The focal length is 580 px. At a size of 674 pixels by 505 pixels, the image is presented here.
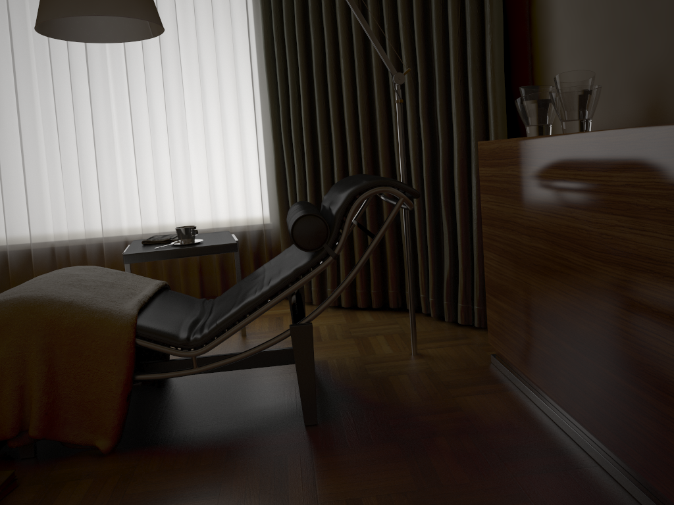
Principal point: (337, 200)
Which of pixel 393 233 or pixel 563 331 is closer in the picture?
pixel 563 331

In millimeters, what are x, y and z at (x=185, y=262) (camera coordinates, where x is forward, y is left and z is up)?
(3665, 952, -390)

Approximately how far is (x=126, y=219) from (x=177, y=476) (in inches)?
89.0

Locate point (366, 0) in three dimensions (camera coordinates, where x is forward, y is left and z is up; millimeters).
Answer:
(3147, -159, 1083)

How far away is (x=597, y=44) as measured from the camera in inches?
86.0

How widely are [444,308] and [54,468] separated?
5.97 feet

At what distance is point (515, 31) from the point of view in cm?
279

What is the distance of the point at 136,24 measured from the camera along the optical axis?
2365mm

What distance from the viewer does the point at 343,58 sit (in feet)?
10.4

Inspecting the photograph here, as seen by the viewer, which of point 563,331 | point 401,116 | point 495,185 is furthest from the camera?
point 401,116

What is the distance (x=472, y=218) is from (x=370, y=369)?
0.91 metres

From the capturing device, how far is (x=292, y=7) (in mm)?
3383

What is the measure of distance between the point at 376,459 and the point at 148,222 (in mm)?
2422

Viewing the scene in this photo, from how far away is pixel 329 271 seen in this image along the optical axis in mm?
3350

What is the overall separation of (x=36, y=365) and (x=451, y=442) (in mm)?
1290

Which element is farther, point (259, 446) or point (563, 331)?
point (259, 446)

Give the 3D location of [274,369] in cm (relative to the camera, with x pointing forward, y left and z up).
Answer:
(247, 27, -72)

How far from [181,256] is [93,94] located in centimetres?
151

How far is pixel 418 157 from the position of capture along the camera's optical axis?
118 inches

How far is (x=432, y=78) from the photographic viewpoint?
2.93 meters

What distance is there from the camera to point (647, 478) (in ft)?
4.38

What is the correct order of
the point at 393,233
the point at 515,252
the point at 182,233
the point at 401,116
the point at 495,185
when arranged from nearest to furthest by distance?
the point at 515,252
the point at 495,185
the point at 401,116
the point at 182,233
the point at 393,233
